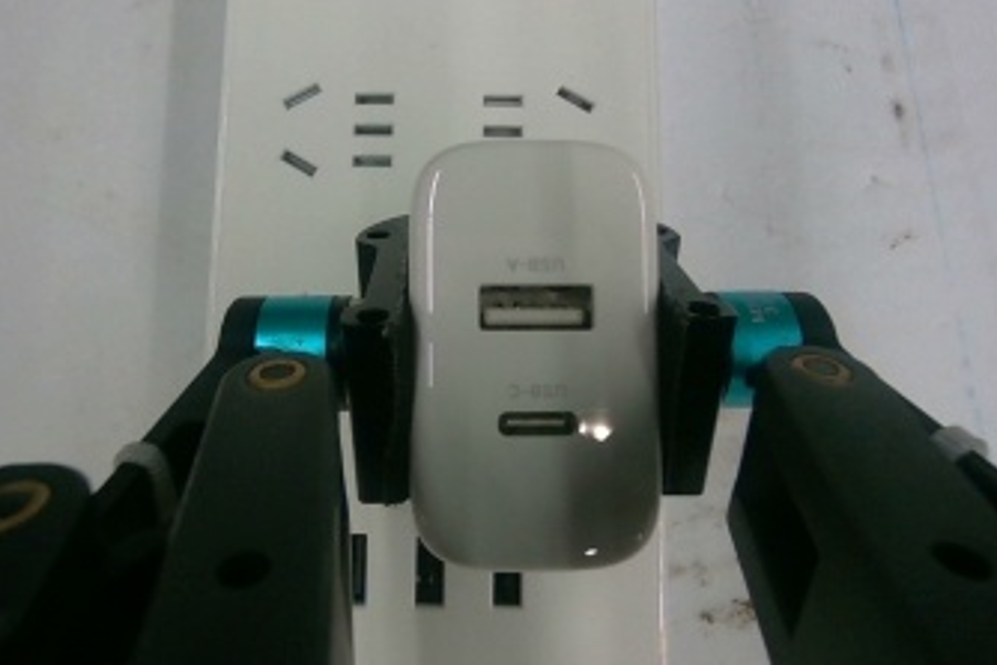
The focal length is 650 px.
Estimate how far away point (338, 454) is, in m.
0.064
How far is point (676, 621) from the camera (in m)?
0.144
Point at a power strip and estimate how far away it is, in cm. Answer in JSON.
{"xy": [410, 52], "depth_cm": 12.9}
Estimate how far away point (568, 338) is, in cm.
8.7
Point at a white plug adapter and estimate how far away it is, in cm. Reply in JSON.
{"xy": [535, 463], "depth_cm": 8.5}
